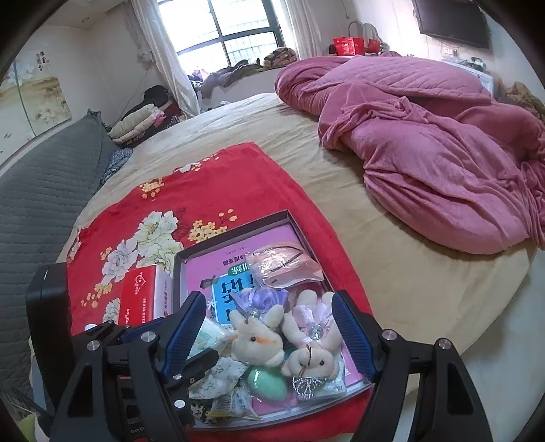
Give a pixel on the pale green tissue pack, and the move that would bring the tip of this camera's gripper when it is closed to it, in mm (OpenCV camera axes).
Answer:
[204,337], offset (-68, 64, 57)

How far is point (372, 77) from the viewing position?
1.564ft

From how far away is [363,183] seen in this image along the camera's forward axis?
419 mm

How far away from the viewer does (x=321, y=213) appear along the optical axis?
1.212 ft

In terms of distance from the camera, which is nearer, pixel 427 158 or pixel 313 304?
pixel 313 304

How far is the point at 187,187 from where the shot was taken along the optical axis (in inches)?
22.73

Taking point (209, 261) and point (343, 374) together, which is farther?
point (209, 261)

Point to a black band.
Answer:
(286, 264)

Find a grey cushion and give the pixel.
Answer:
(37, 204)

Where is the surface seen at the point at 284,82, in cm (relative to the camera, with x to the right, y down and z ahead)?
(6.5, -70.0, 74.6)

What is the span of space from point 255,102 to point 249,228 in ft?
4.20

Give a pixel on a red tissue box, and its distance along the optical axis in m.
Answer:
[139,299], 0.243 m

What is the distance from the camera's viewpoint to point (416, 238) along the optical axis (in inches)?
11.52

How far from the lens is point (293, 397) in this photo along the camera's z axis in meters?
0.18

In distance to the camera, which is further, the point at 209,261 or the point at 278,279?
the point at 209,261

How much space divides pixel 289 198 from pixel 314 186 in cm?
7.2

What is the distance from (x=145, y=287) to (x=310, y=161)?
19.18 inches

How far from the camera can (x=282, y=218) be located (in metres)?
0.37

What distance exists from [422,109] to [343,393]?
1.696 ft

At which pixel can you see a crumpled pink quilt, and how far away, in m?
(426, 150), 0.254 m

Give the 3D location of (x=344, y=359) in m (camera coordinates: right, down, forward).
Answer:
(0.084, 0.139, 0.198)

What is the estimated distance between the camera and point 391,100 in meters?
0.36

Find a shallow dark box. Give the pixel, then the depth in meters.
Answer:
(235, 234), 0.369 meters
